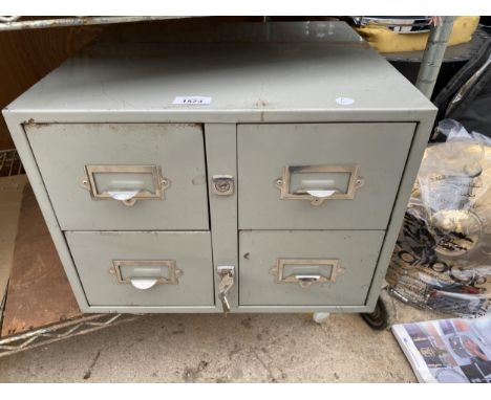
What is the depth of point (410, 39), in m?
1.122
